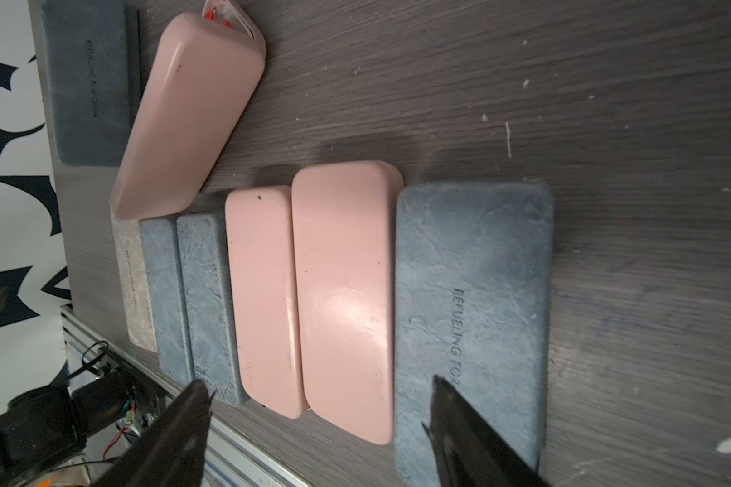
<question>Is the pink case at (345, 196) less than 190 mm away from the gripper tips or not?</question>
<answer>Yes</answer>
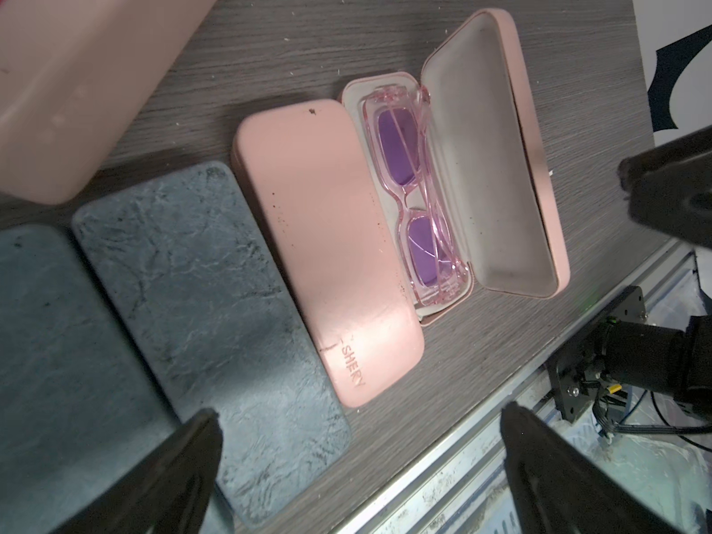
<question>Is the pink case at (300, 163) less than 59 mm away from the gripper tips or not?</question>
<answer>No</answer>
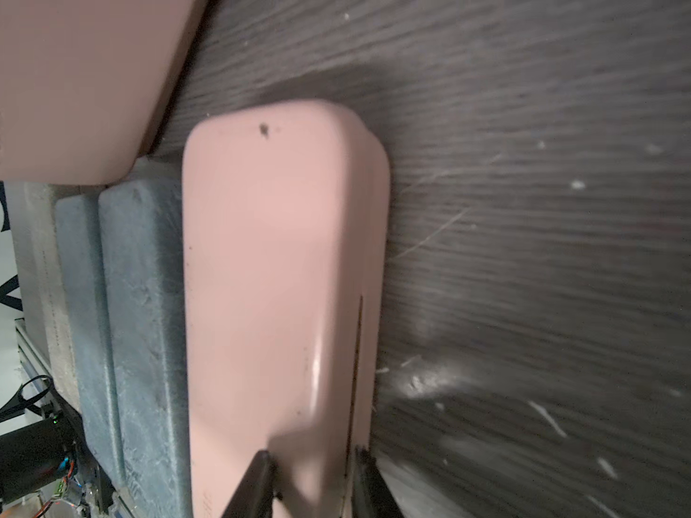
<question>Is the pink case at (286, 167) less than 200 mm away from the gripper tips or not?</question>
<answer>Yes</answer>
